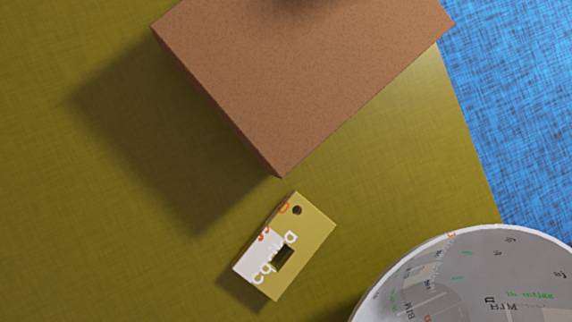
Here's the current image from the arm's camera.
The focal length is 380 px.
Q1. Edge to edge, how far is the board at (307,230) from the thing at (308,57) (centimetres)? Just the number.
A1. 1.7

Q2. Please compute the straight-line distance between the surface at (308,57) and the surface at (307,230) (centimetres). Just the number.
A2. 11.0

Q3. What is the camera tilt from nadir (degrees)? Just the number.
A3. 11

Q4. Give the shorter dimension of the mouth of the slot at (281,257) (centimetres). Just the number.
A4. 0.9

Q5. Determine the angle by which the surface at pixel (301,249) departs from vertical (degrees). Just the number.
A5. 90

